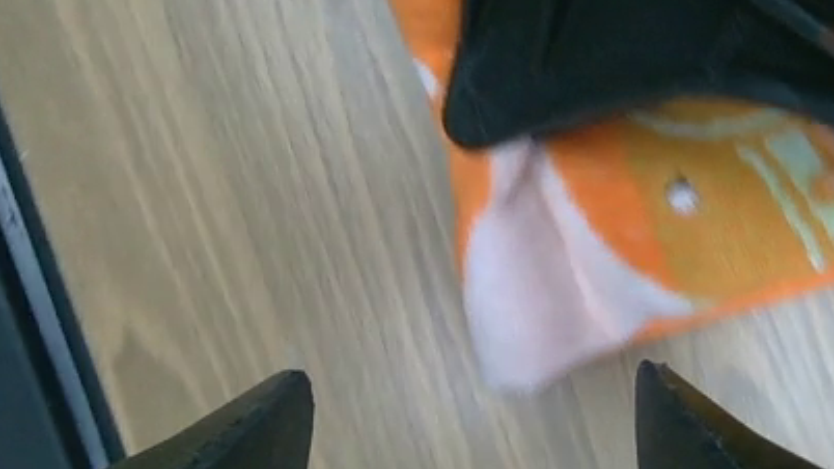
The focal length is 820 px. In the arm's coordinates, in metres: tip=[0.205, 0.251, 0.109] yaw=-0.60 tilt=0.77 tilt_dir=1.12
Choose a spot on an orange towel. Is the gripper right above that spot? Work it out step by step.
Orange towel: at (673, 216)
Where the gripper would land: (508, 335)
Error right in the picture ≈ 0.039 m
Error up in the picture ≈ 0.028 m
Picture right, in the arm's axes = (cos(yaw), sin(yaw)) = (cos(-0.60), sin(-0.60)) = (0.825, -0.565)
Picture up, in the arm's axes = (-sin(yaw), cos(yaw)) = (0.565, 0.825)
Move = error right × picture right + error up × picture up = 0.039 × (0.825, -0.565) + 0.028 × (0.565, 0.825) = (0.048, 0.001) m
New position = tip + move = (0.205, 0.251) + (0.048, 0.001) = (0.253, 0.252) m
Distance to move = √(0.048² + 0.001²) = 0.048 m
Lined up (within 0.02 m)? 0.048 ≥ 0.02, so no
